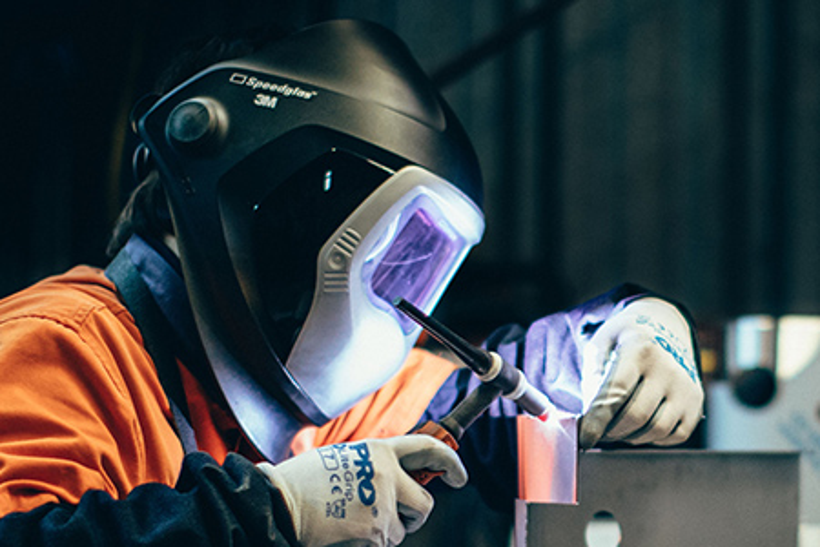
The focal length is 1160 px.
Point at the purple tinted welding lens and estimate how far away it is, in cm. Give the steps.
Location: (416, 261)
Opposite edges: (387, 301), (441, 228)
Span in pixels = sqrt((441 - 387)**2 + (301 - 228)**2) = 91 px
Actual span ~ 6.9 cm
Distance from the camera = focal length * actual span / span in pixels = 1160 * 6.9 / 91 = 88.0 cm
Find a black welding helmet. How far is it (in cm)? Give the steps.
Location: (312, 214)
Opposite edges: (268, 454), (330, 24)
Span in pixels = sqrt((330 - 268)**2 + (454 - 24)**2) = 434 px
Actual span ~ 30.9 cm
Distance from the camera = focal length * actual span / span in pixels = 1160 * 30.9 / 434 = 82.6 cm
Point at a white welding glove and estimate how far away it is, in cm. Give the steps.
Location: (640, 378)
Opposite edges: (629, 442), (655, 299)
Span in pixels = sqrt((655 - 629)**2 + (442 - 299)**2) = 145 px
Actual span ~ 10.2 cm
Distance from the camera = focal length * actual span / span in pixels = 1160 * 10.2 / 145 = 81.6 cm
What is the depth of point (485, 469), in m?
0.947
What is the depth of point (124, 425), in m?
0.753
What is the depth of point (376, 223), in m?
0.820
